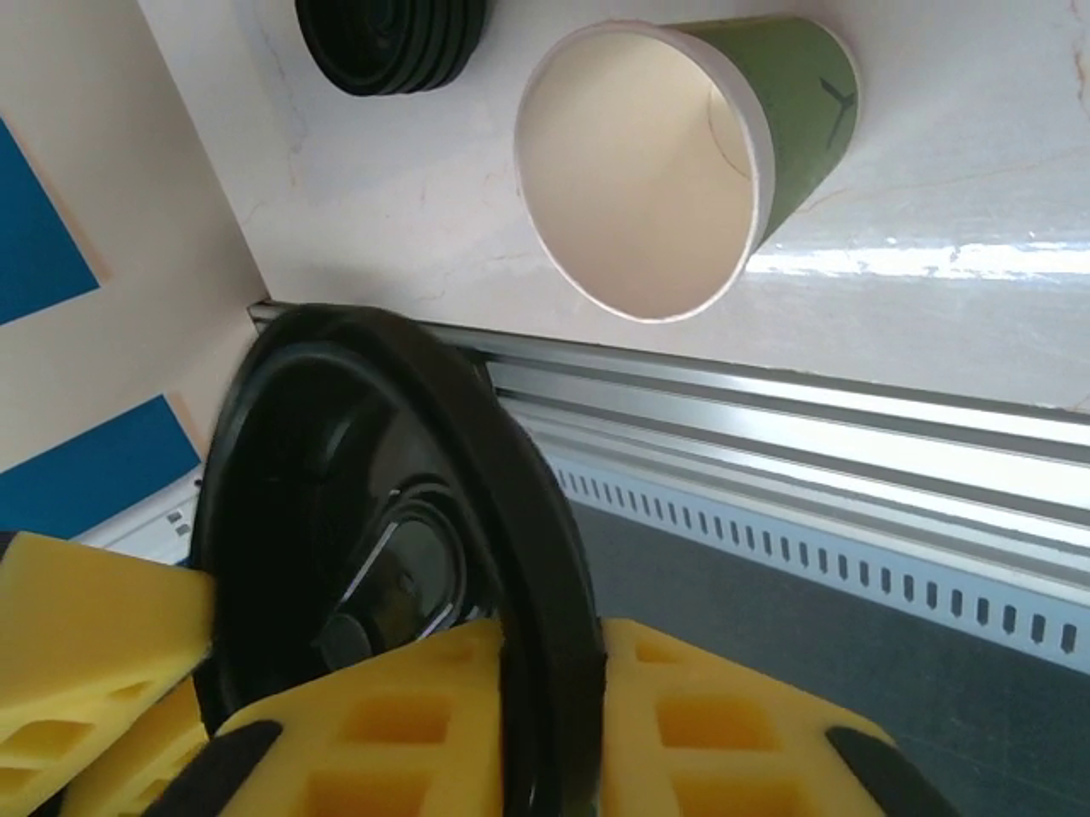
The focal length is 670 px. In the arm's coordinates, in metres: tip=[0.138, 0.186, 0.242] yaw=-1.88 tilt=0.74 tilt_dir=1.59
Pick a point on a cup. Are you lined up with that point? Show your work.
Cup: pixel (671, 143)
Going straight down, the gripper lands at: (994, 183)
Gap right in the image ≈ -0.110 m
Gap up in the image ≈ -0.004 m
Image right, in the arm's axes = (cos(yaw), sin(yaw)) = (cos(-1.88), sin(-1.88)) = (-0.304, -0.953)
Image up, in the arm's axes = (-sin(yaw), cos(yaw)) = (0.953, -0.304)
Move = gap right × image right + gap up × image up = -0.110 × (-0.304, -0.953) + (-0.004) × (0.953, -0.304) = (0.030, 0.106) m
Target = tip + move = (0.138, 0.186) + (0.030, 0.106) = (0.168, 0.292) m
Distance to move = √(0.030² + 0.106²) = 0.110 m
Lined up (within 0.02 m)? 0.110 ≥ 0.02, so no
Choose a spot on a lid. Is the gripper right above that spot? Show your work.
Lid: pixel (380, 509)
Going straight down, the gripper lands at: (994, 183)
Gap right in the image ≈ -0.043 m
Gap up in the image ≈ -0.006 m
Image right, in the arm's axes = (cos(yaw), sin(yaw)) = (cos(-1.88), sin(-1.88)) = (-0.304, -0.953)
Image up, in the arm's axes = (-sin(yaw), cos(yaw)) = (0.953, -0.304)
Move = gap right × image right + gap up × image up = -0.043 × (-0.304, -0.953) + (-0.006) × (0.953, -0.304) = (0.007, 0.043) m
Target = tip + move = (0.138, 0.186) + (0.007, 0.043) = (0.145, 0.229) m
Distance to move = √(0.007² + 0.043²) = 0.044 m
Lined up (within 0.02 m)? 0.044 ≥ 0.02, so no
